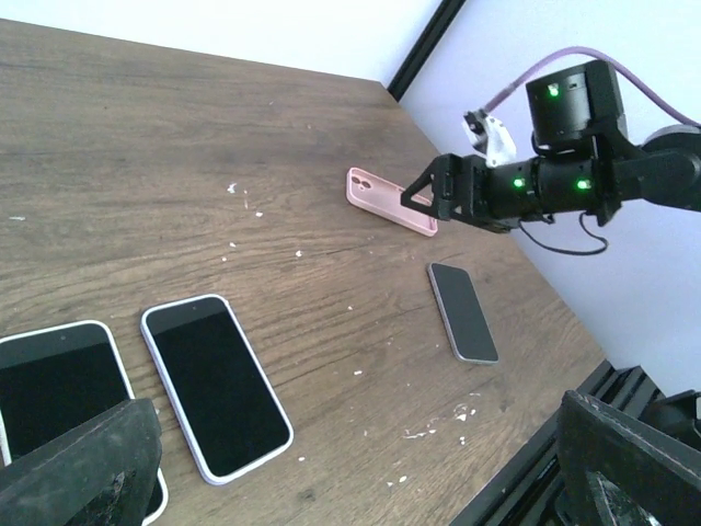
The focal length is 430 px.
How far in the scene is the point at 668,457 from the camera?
0.063 m

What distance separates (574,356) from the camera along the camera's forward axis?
0.648m

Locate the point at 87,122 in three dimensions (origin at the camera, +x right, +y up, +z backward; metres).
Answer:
(-0.288, 0.156, -0.457)

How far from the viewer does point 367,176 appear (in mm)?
656

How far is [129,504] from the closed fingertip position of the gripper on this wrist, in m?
0.048

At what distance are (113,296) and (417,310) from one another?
333mm

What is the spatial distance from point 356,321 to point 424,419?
0.404 feet

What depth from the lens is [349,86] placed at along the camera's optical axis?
2.788 feet

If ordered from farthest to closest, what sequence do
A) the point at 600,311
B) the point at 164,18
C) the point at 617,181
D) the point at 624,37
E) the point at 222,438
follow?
the point at 600,311 > the point at 624,37 > the point at 164,18 > the point at 617,181 > the point at 222,438

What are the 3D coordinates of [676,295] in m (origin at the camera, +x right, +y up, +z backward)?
(0.507, -0.045, -0.669)

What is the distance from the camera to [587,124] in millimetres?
360

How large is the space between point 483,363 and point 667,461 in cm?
49.0

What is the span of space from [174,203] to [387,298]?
261 mm

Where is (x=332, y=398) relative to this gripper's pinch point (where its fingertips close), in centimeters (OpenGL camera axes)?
(-2.2, -8.8, -30.4)

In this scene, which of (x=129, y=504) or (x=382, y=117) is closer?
(x=129, y=504)

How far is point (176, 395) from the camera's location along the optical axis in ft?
1.055

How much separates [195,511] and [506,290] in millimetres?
526

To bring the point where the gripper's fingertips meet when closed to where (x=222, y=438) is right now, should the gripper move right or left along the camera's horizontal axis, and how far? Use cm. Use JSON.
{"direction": "left", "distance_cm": 9.9}

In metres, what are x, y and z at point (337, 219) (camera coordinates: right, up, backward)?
(-0.022, 0.062, -0.566)

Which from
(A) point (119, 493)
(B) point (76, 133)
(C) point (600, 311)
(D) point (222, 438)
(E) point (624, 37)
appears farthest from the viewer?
(C) point (600, 311)

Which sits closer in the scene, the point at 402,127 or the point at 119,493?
the point at 119,493

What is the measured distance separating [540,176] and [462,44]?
0.584 meters

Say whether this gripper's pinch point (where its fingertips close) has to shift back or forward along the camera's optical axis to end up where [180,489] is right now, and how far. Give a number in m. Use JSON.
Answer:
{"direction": "forward", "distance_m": 0.200}

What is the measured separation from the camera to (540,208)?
0.409m

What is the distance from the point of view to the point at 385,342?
1.558 feet

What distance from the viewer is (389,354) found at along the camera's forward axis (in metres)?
0.466
